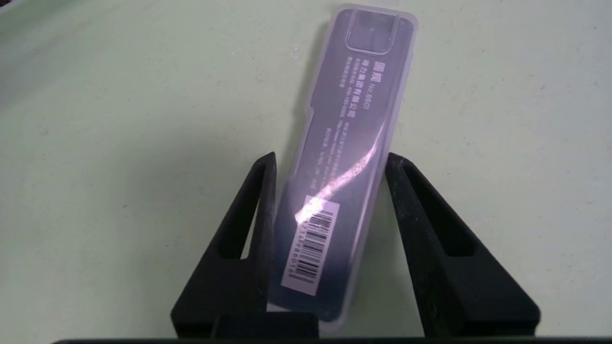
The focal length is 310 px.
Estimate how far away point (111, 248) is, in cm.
13.7
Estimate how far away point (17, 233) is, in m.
0.144
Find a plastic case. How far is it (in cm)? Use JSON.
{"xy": [328, 197], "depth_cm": 12.5}
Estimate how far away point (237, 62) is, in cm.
14.2
